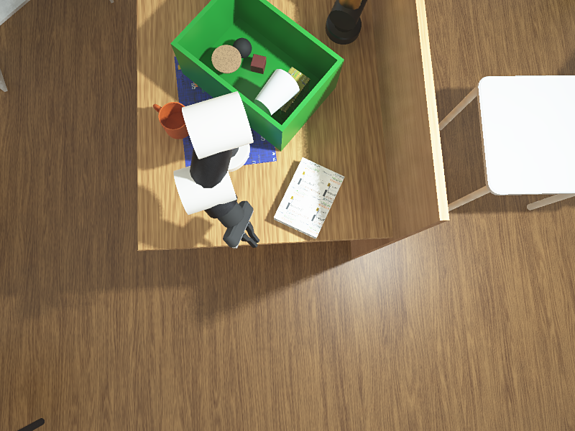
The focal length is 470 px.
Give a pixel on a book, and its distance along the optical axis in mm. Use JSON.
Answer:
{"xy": [308, 197], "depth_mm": 1314}

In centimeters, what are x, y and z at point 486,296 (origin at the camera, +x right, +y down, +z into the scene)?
(86.5, 35.1, 202.8)

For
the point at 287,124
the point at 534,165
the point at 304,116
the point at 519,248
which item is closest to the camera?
the point at 287,124

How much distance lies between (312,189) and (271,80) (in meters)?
0.32

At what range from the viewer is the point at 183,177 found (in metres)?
1.03

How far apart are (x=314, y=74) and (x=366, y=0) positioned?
0.810ft

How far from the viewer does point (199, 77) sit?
1.31 metres

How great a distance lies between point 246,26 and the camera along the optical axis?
1.43 m

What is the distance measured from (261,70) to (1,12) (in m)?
1.54

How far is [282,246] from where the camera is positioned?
2.03m

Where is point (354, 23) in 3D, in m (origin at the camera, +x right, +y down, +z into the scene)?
(0.189, -0.540, 1.312)

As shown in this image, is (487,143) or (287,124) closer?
(287,124)

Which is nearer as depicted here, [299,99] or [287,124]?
[287,124]

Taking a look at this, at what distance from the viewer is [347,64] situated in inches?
55.98

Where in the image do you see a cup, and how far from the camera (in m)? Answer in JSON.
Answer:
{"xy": [277, 92], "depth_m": 1.235}

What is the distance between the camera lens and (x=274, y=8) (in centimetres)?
125.7

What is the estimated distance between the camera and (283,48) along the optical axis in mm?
1399

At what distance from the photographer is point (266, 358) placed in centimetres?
195.5

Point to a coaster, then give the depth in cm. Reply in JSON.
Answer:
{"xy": [226, 59], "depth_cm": 135.2}

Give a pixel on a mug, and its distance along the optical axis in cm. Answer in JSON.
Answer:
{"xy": [172, 119], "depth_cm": 136.9}

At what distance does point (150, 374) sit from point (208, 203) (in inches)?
46.53
